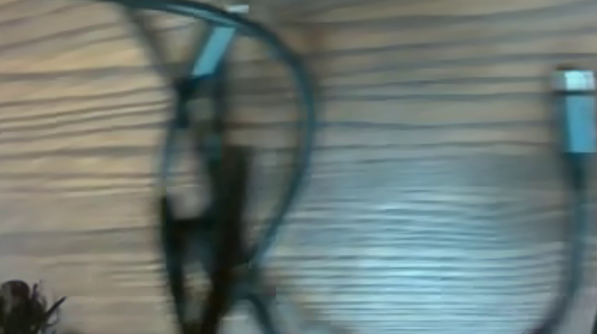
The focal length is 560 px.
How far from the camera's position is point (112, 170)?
217mm

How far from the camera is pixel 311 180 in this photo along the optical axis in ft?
0.663

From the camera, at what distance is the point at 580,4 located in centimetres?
15.9

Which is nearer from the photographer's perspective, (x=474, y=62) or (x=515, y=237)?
(x=474, y=62)

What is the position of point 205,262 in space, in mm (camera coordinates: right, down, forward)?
(-36, 37, 227)

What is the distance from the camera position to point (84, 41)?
0.644 ft

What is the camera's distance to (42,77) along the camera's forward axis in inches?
8.11

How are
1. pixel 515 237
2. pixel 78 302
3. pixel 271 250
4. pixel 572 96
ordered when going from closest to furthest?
pixel 572 96 < pixel 515 237 < pixel 271 250 < pixel 78 302

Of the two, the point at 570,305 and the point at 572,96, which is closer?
the point at 572,96

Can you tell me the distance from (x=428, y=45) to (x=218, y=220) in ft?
0.336

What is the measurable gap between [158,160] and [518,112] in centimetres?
12.9

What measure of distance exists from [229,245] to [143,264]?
3.9cm

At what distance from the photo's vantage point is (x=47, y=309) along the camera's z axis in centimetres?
25.9

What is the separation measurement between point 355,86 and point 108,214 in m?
0.112

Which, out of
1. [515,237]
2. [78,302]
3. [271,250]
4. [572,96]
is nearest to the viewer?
[572,96]

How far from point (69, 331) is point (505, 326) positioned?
0.604 feet

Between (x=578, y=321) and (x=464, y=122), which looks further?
(x=578, y=321)

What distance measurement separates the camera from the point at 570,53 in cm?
16.5

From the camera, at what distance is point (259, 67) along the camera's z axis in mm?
188

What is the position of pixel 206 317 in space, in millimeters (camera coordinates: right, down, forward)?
(-37, 61, 239)

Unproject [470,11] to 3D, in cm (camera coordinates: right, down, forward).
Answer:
(5.3, -4.8, 16.6)

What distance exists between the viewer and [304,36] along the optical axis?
18.0 centimetres

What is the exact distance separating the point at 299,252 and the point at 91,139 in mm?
89
